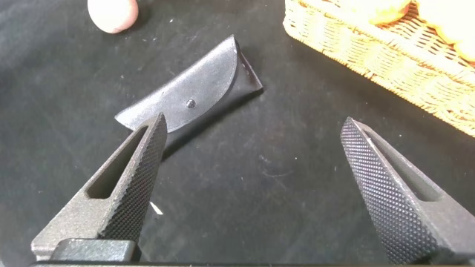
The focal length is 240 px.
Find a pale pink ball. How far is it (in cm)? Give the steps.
Pixel: (113, 13)
Endpoints: (90, 16), (136, 16)
Span in pixels = 136 − 90 = 46 px
Physical span ≈ 6.6 cm
Distance = focal length × physical span / span in pixels = 240 × 6.6 / 46 = 34.4 cm
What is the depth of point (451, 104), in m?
0.215
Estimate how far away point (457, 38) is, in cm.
22.6
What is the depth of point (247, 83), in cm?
28.6
